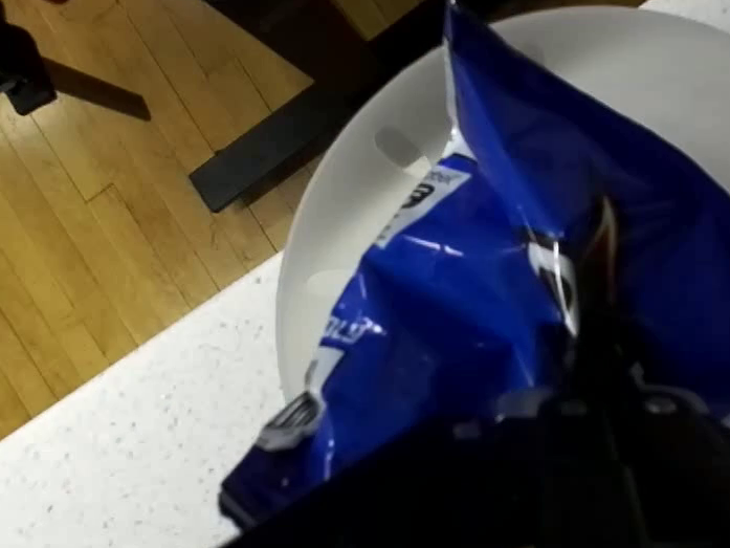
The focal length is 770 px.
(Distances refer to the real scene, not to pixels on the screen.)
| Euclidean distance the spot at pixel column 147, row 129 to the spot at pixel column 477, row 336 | 125 centimetres. |
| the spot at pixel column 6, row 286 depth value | 139 centimetres. |
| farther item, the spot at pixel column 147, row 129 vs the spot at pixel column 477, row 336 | The spot at pixel column 147, row 129. |
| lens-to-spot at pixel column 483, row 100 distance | 16 centimetres. |
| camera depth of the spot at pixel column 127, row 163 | 134 centimetres. |
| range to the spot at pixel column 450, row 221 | 17 centimetres. |
